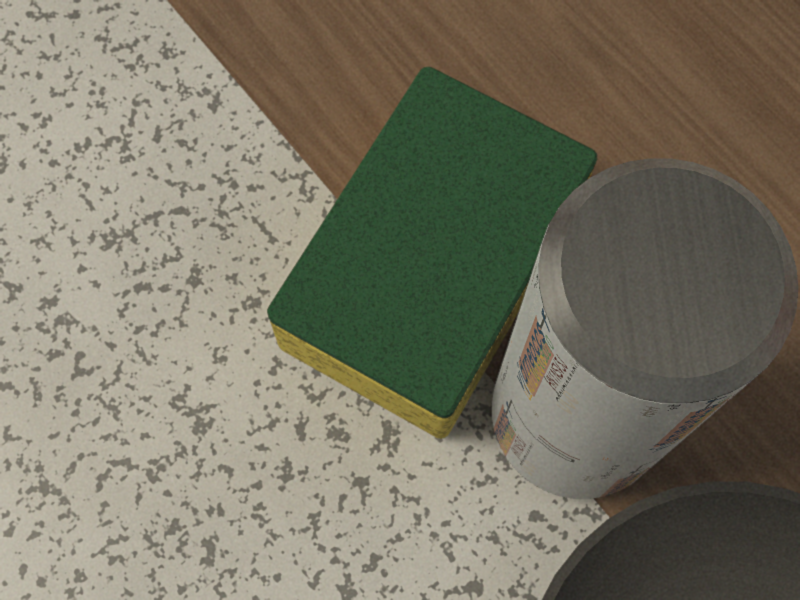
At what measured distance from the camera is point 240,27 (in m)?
0.407

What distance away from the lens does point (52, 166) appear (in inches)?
15.38

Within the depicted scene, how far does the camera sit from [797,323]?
37.4 centimetres

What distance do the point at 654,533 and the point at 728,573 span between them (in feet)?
0.090

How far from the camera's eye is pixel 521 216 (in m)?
0.346

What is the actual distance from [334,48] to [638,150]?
0.357 feet

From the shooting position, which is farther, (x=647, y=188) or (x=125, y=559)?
(x=125, y=559)

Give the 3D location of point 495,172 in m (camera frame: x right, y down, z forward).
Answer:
(0.028, -0.038, 0.351)

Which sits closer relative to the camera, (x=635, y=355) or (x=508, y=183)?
(x=635, y=355)

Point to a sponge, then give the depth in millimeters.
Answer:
[428, 251], 343 millimeters

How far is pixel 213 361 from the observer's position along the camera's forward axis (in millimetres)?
370

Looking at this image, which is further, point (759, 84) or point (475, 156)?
point (759, 84)

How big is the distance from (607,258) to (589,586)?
0.131 m

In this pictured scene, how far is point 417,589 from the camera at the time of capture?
34.8cm

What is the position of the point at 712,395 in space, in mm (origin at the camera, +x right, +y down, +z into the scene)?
(62, 19, 232)

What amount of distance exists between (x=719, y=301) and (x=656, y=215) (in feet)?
0.071

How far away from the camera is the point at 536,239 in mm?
344

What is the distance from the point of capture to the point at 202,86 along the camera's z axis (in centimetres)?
40.0
